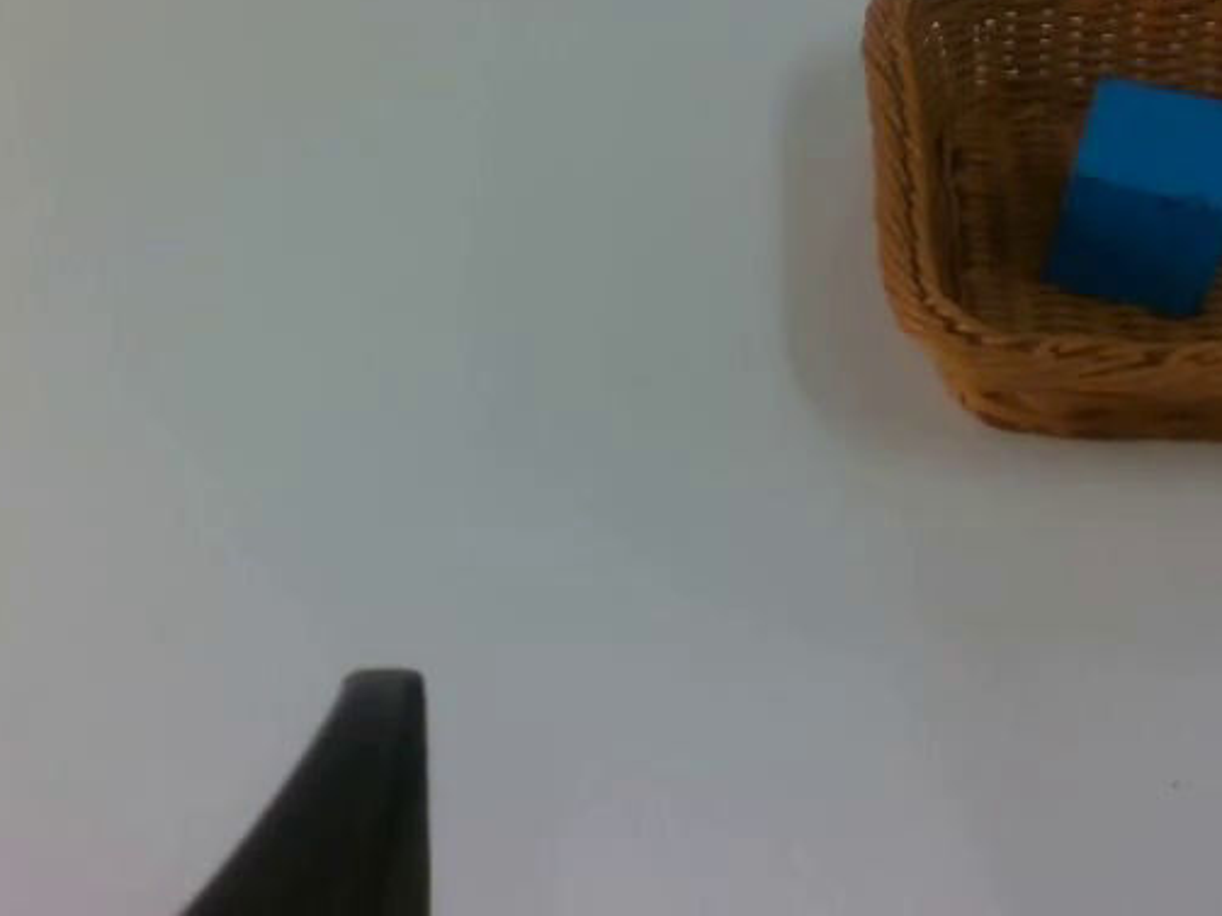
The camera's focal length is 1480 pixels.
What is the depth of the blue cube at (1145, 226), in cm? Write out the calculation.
True span ≈ 6.9 cm
Endpoints: (1127, 304), (1177, 91)
Apparent span = √((1177 - 1127)² + (304 - 91)²) = 219 px
Depth = focal length × true span / apparent span = 1480 × 6.9 / 219 = 46.6 cm
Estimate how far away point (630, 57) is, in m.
0.611
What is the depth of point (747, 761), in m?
0.413
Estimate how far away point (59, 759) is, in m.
0.429
